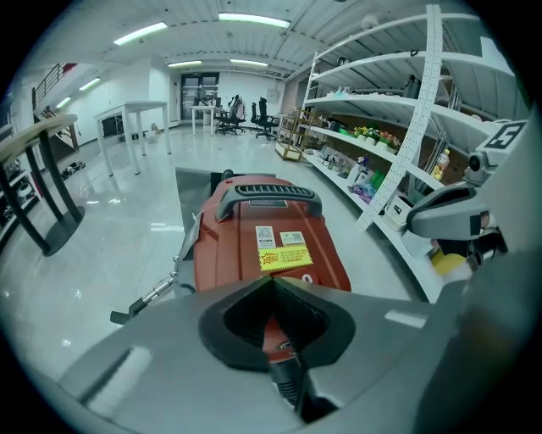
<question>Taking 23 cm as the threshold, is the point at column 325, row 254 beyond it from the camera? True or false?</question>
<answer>false</answer>
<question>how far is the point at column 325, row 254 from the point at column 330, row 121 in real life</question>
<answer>I'd say 235.4 cm.</answer>
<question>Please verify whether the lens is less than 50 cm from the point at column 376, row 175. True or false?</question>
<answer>false</answer>
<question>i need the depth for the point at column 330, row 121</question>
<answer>Around 166.9 cm.</answer>
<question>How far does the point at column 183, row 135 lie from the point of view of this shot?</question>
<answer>Roughly 277.5 cm from the viewpoint.</answer>
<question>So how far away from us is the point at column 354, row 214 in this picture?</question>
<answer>That's 107.9 cm.</answer>
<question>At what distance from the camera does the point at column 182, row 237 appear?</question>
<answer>It's roughly 58.9 cm from the lens.</answer>
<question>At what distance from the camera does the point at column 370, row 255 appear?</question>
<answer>Approximately 71.0 cm.</answer>
